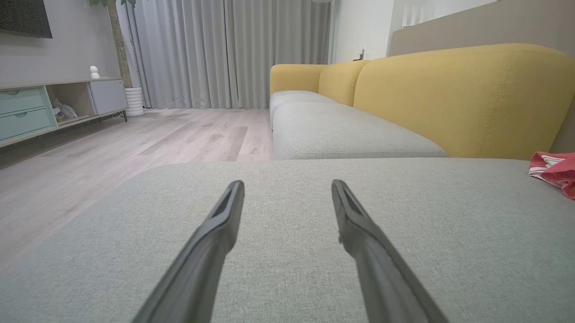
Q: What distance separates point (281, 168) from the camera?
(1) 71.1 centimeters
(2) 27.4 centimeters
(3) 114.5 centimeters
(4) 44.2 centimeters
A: 4
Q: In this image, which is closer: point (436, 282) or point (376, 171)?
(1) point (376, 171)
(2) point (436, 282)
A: 2
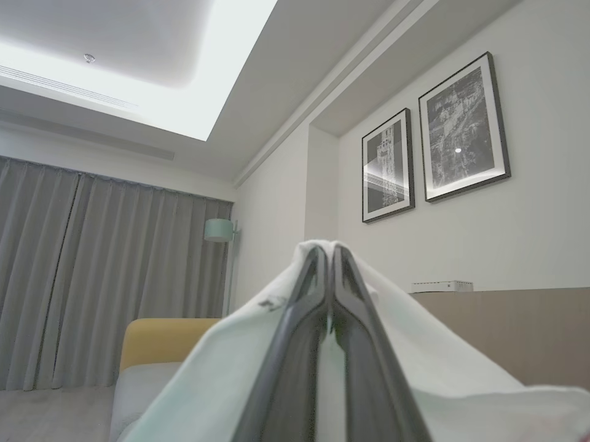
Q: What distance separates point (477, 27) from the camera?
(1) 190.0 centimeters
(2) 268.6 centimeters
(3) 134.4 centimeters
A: 3
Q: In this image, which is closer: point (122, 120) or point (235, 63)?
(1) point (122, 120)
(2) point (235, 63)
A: 2
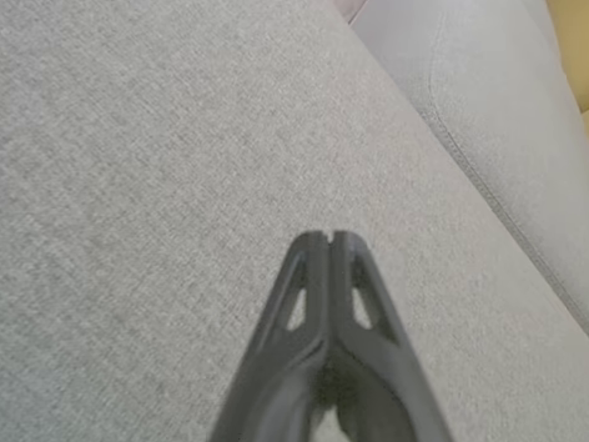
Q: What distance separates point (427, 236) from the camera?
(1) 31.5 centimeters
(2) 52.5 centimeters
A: 1
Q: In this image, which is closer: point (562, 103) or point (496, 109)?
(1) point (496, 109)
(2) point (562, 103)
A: 1
